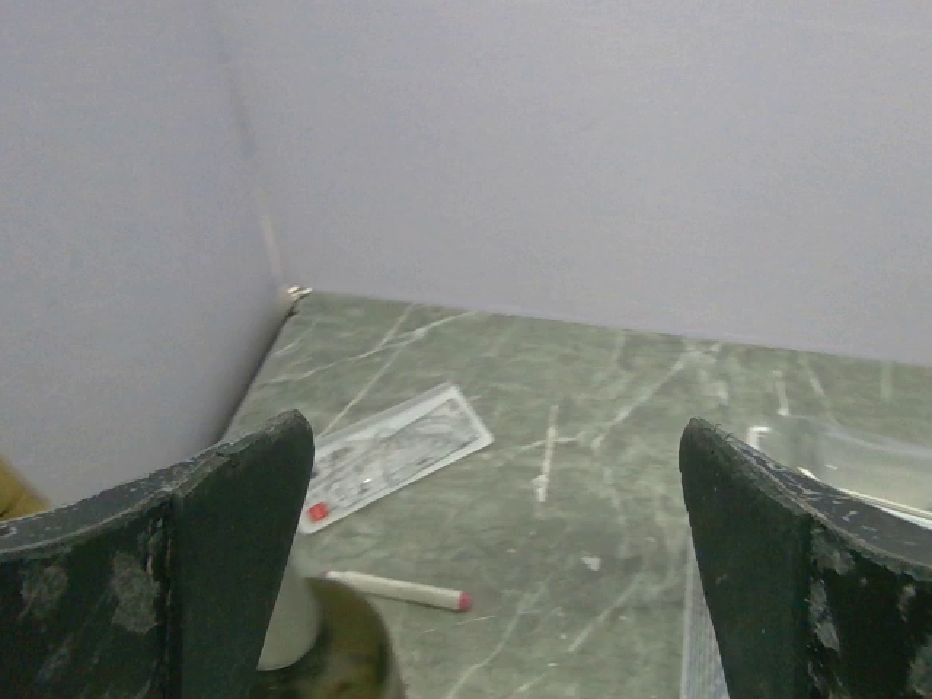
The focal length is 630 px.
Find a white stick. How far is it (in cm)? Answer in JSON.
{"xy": [391, 590], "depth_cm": 45.4}
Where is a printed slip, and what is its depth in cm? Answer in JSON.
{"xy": [391, 453], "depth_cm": 54.2}
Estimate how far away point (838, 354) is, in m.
0.663
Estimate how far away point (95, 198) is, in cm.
39.9
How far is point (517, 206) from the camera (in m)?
0.601
